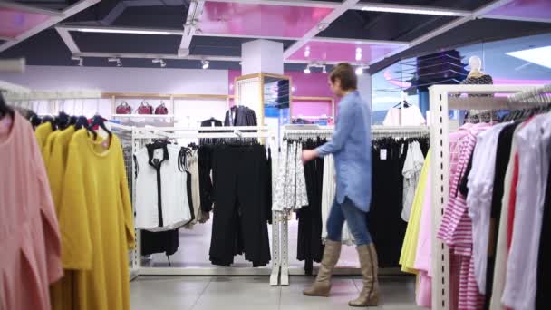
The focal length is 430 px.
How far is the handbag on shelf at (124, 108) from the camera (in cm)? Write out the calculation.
Opposite edges: (115, 109), (131, 109)
Actual span ~ 31.9 cm
Span in the image = 131 - 115 = 16 px
Depth = focal length * actual span / span in the image = 430 * 31.9 / 16 = 857.3 cm
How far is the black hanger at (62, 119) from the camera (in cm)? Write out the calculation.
Opposite edges: (62, 111), (62, 129)
Actual span ~ 8.2 cm
Span in the image = 129 - 111 = 18 px
Depth = focal length * actual span / span in the image = 430 * 8.2 / 18 = 195.9 cm
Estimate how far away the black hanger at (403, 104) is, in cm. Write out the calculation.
Opposite edges: (392, 107), (410, 105)
Actual span ~ 22.3 cm
Span in the image = sqrt((410 - 392)**2 + (107 - 105)**2) = 18 px
Depth = focal length * actual span / span in the image = 430 * 22.3 / 18 = 532.7 cm
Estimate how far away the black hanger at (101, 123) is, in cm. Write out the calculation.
Opposite edges: (88, 129), (109, 129)
Actual span ~ 10.4 cm
Span in the image = 109 - 88 = 21 px
Depth = focal length * actual span / span in the image = 430 * 10.4 / 21 = 213.0 cm
